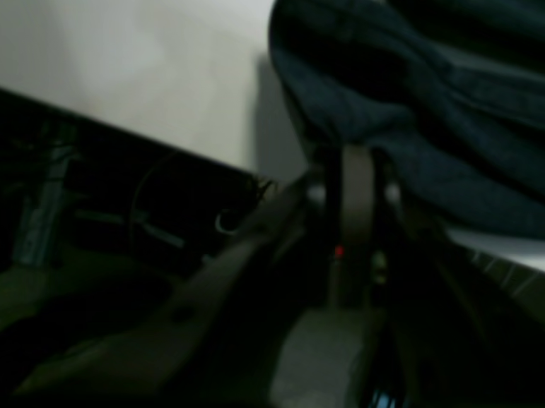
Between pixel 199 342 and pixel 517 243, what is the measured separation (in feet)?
0.45

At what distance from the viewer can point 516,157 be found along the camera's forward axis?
13.2 centimetres

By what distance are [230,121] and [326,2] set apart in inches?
2.11

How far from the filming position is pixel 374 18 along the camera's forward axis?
114mm

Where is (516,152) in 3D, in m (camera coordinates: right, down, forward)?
(0.093, -0.020, 0.132)

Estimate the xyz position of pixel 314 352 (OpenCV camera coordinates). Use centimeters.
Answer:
(10.6, 36.2, 93.8)

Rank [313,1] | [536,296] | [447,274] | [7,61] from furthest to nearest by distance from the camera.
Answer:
[536,296]
[7,61]
[313,1]
[447,274]

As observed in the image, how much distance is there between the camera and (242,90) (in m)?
0.14

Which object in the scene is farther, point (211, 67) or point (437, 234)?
point (211, 67)

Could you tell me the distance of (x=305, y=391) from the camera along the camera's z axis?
0.94 m

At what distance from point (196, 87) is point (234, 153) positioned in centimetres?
2.7

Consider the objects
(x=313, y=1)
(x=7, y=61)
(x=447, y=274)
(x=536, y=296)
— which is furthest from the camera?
(x=536, y=296)

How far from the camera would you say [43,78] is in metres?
0.15

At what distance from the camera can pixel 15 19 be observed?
15.0 centimetres

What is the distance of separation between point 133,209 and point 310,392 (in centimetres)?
59.6

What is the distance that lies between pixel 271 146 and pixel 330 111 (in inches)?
1.29

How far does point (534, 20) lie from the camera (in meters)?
0.13

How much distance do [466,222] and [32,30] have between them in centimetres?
17.1

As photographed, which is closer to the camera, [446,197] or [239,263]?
[239,263]

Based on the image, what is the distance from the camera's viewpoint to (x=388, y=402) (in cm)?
88.0

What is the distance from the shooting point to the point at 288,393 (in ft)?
3.12

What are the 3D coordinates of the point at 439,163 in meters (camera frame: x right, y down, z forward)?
(0.060, -0.015, 0.129)

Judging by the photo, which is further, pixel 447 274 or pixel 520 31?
pixel 520 31
